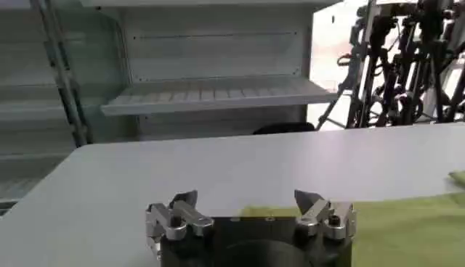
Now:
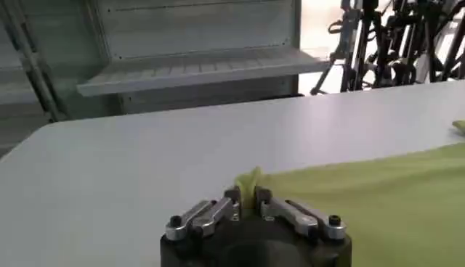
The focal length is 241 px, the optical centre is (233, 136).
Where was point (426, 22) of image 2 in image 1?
[431, 59]
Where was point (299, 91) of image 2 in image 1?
[308, 119]
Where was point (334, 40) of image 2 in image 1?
[343, 72]
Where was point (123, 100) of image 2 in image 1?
[140, 118]
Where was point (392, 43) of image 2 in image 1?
[399, 78]
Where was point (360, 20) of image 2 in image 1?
[367, 56]
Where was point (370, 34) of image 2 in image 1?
[377, 69]
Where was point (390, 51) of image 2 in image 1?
[396, 85]
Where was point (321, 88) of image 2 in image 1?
[329, 117]
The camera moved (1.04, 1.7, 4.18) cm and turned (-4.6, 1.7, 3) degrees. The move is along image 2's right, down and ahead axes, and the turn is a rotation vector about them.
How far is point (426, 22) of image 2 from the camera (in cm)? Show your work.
Match in image 1: (431, 59)
Lens distortion: small
Corrected for the turn = (431, 59) rotated by (4.6, -1.7, -3) degrees = (420, 29)
Disparity in y = 29 - 22 = 7 px, too small to triangulate
Depth by eye: about 110.4 cm
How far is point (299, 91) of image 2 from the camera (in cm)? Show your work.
Match in image 1: (308, 119)
Lens distortion: small
Corrected for the turn = (308, 119) rotated by (4.6, -1.7, -3) degrees = (299, 96)
Disparity in y = 96 - 91 = 5 px, too small to triangulate
Depth by eye: about 135.5 cm
